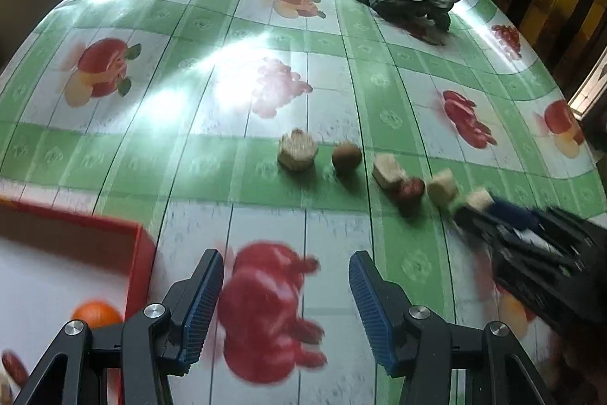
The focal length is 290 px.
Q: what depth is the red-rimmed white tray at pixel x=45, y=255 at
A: approx. 0.147 m
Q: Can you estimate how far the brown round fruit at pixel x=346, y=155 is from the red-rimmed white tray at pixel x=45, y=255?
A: approx. 0.232 m
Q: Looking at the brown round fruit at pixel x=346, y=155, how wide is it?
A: approx. 0.022 m
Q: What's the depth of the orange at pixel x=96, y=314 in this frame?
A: approx. 0.114 m
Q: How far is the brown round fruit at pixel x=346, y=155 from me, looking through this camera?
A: approx. 0.198 m
